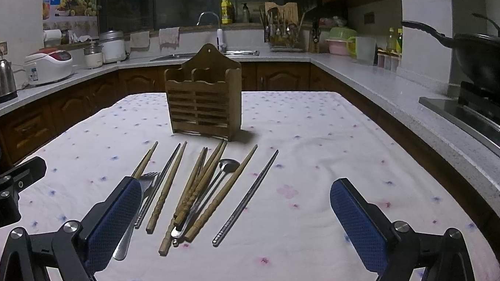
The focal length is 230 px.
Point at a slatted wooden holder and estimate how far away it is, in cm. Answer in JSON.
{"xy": [204, 90], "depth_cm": 42.4}
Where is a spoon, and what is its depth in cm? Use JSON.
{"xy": [229, 165], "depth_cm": 34.5}
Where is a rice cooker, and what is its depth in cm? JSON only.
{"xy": [47, 65], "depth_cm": 97.2}
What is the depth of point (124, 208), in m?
0.084
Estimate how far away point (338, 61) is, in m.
1.241
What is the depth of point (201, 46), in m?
1.979
